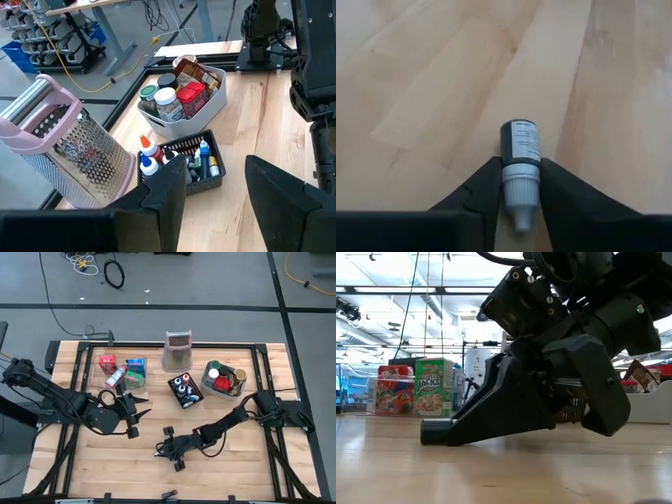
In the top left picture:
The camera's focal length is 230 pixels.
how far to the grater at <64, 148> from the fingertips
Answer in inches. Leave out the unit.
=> 13.2
